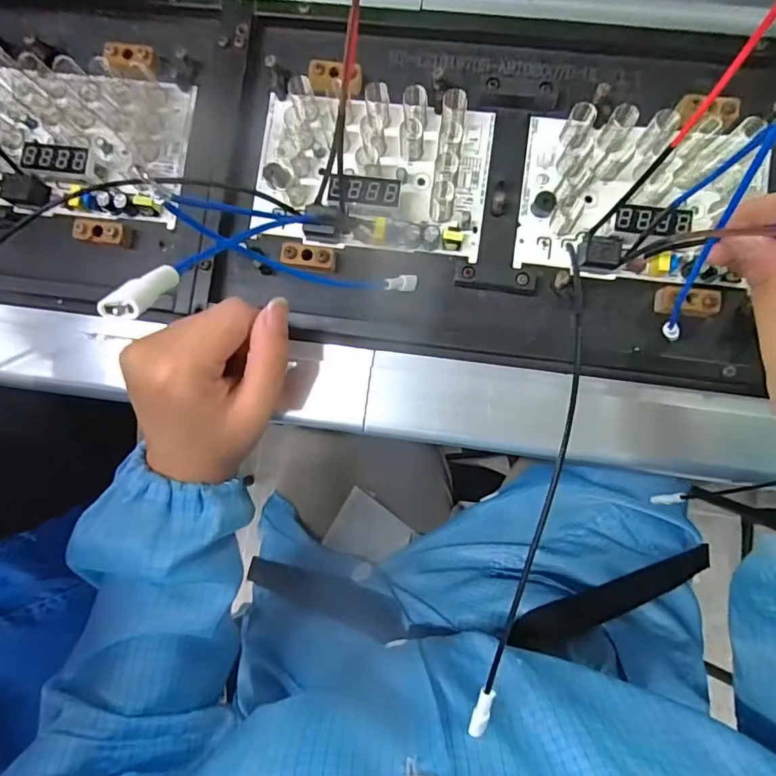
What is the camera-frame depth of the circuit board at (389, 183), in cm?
28.8
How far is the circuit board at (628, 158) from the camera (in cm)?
27.6
